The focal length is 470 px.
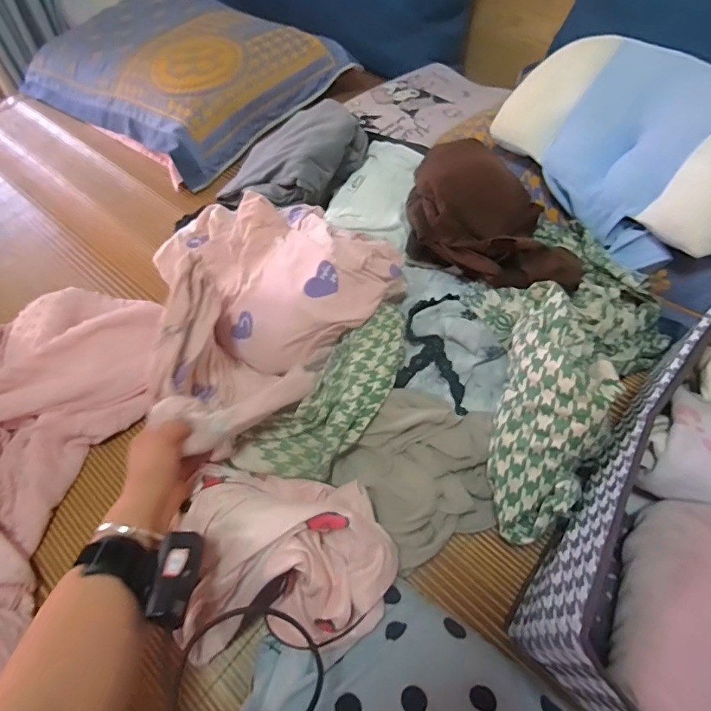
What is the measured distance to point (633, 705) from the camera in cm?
31.5

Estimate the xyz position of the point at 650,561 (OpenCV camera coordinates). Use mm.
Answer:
(240, 169, 394)

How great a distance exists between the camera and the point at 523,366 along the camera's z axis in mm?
490

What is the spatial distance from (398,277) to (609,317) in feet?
0.86

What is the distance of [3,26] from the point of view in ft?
4.40

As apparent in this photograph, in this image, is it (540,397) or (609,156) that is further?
(609,156)

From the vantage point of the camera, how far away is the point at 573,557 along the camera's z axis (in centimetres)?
41.6

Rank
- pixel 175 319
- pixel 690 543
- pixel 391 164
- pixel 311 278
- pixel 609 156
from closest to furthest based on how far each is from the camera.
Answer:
pixel 690 543 < pixel 175 319 < pixel 311 278 < pixel 609 156 < pixel 391 164

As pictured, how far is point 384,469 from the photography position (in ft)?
1.76

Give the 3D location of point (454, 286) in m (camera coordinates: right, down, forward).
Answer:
(0.134, -0.094, 0.649)

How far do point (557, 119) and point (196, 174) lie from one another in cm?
61.3

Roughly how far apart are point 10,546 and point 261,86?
2.869ft

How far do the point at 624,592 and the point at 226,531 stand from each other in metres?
0.35

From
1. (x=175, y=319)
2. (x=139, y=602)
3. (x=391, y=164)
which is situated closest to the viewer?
(x=139, y=602)

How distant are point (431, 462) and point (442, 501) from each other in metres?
0.04

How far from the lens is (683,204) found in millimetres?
589

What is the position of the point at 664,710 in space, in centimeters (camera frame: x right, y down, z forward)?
(20.4, 23.6, 31.9)

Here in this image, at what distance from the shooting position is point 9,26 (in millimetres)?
1351

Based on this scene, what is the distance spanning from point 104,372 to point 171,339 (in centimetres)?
18.7

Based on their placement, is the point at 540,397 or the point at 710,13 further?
the point at 710,13

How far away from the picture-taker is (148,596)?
35.9 centimetres

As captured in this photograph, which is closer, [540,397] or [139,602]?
[139,602]

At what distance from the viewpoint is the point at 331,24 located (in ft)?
3.78
